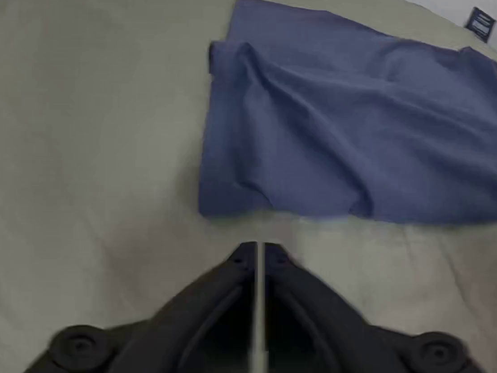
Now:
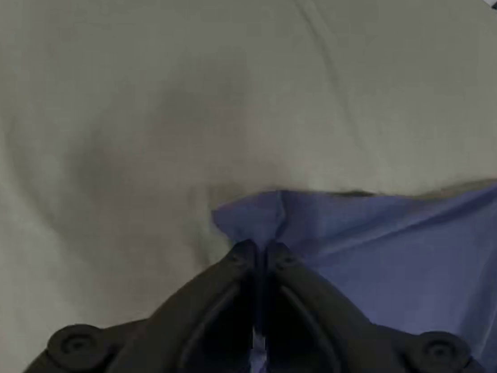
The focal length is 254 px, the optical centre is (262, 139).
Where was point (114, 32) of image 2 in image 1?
[193, 8]
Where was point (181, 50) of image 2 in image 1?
[232, 17]
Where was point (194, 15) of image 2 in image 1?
[236, 7]
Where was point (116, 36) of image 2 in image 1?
[195, 10]
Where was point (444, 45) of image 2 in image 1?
[397, 35]
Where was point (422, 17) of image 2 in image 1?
[381, 21]
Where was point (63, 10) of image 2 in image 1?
out of view
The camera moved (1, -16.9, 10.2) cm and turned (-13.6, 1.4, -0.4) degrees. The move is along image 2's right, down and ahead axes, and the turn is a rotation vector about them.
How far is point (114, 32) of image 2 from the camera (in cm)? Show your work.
Match in image 1: (193, 8)
Lens distortion: too large to triangulate
Depth: about 15.8 cm
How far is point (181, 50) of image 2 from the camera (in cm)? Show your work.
Match in image 1: (232, 17)
Lens distortion: too large to triangulate
Depth: about 16.2 cm
